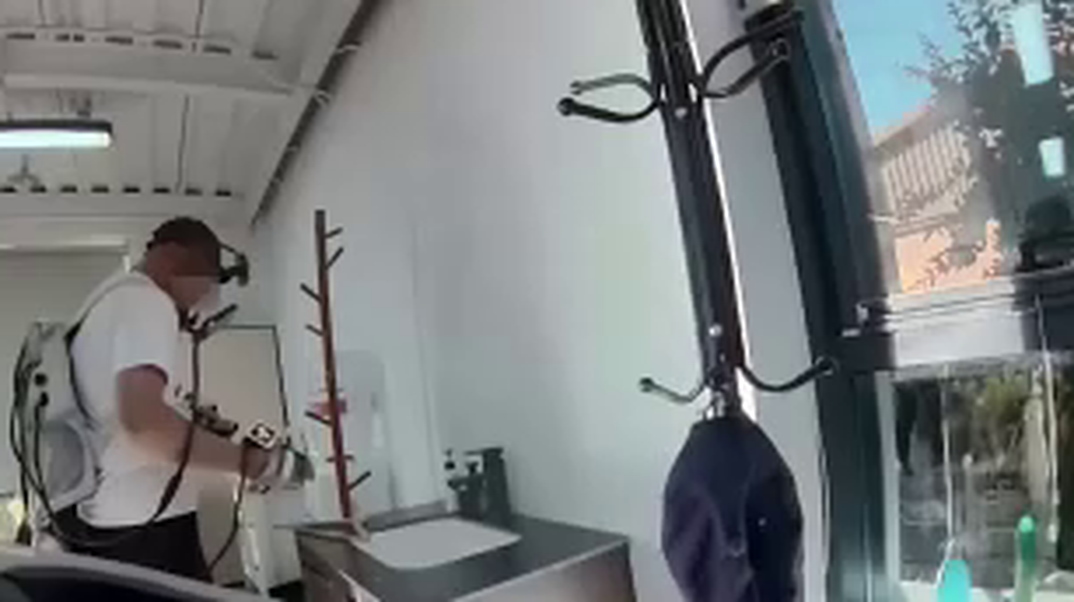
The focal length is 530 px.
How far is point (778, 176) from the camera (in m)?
0.910
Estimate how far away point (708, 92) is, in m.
0.520
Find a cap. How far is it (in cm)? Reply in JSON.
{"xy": [729, 495], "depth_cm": 40.6}
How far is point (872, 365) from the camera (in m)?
0.867
